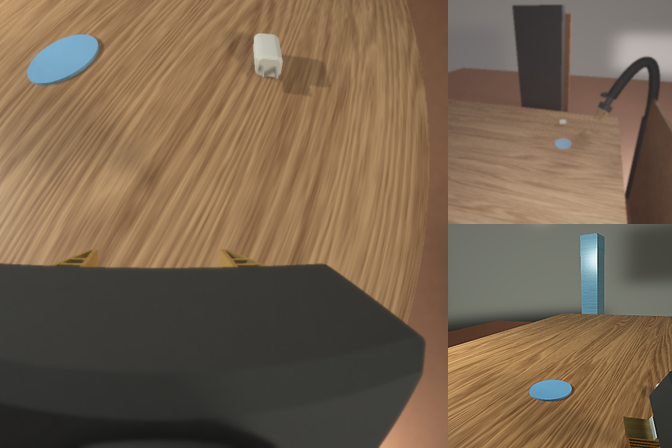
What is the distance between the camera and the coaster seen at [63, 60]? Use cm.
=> 27.5 centimetres.
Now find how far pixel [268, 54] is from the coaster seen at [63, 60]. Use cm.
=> 23.2 centimetres.
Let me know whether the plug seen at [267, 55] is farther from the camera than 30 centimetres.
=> No.
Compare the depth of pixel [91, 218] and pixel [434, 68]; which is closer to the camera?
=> Pixel [91, 218].
